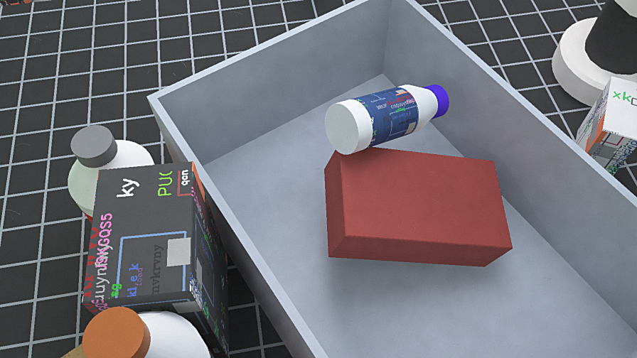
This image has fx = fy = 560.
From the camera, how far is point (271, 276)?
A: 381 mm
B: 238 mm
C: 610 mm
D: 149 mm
A: 381 mm

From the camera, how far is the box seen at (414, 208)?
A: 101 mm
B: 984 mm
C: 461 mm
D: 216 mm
C: 461 mm

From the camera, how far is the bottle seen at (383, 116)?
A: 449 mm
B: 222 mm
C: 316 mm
A: 449 mm

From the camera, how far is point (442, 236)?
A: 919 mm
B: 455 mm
B: 455 mm

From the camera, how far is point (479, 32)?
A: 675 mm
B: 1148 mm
A: 675 mm

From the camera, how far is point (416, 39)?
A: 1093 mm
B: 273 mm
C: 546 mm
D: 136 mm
C: 546 mm

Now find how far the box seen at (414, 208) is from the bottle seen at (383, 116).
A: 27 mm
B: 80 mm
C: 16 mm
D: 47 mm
B: 80 mm

